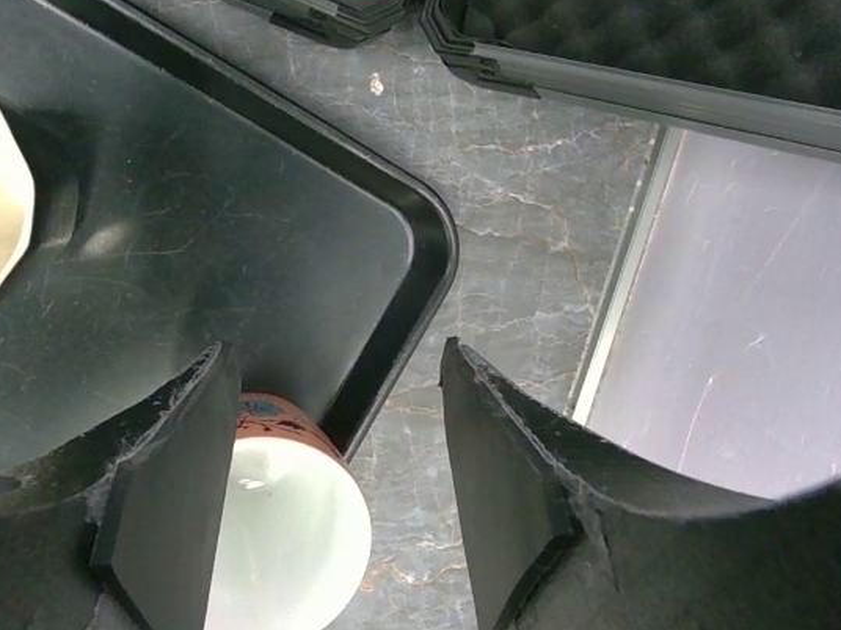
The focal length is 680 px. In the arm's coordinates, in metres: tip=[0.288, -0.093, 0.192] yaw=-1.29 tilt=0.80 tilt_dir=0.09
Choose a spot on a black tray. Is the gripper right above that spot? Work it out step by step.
Black tray: at (231, 229)
Where the gripper would land: (271, 279)
Error right in the picture: about -0.019 m
Error up in the picture: about 0.024 m
Picture right, in the arm's axes = (cos(yaw), sin(yaw)) = (cos(-1.29), sin(-1.29)) = (0.277, -0.961)
Picture up, in the arm's axes = (-sin(yaw), cos(yaw)) = (0.961, 0.277)
Move = error right * picture right + error up * picture up = -0.019 * (0.277, -0.961) + 0.024 * (0.961, 0.277) = (0.018, 0.025) m
Goal = tip + move = (0.288, -0.093) + (0.018, 0.025) = (0.306, -0.068) m
Distance to move = sqrt(0.018^2 + 0.025^2) = 0.031 m
Lined up (within 0.02 m)? 0.031 >= 0.02, so no
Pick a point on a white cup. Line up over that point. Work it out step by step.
White cup: at (297, 527)
Where the gripper would land: (271, 279)
Error right in the picture: about 0.003 m
Error up in the picture: about -0.092 m
Picture right, in the arm's axes = (cos(yaw), sin(yaw)) = (cos(-1.29), sin(-1.29)) = (0.277, -0.961)
Picture up, in the arm's axes = (-sin(yaw), cos(yaw)) = (0.961, 0.277)
Move = error right * picture right + error up * picture up = 0.003 * (0.277, -0.961) + (-0.092) * (0.961, 0.277) = (-0.088, -0.028) m
Goal = tip + move = (0.288, -0.093) + (-0.088, -0.028) = (0.200, -0.121) m
Distance to move = sqrt((-0.088)^2 + (-0.028)^2) = 0.092 m
Already lined up (within 0.02 m)? 0.092 >= 0.02, so no
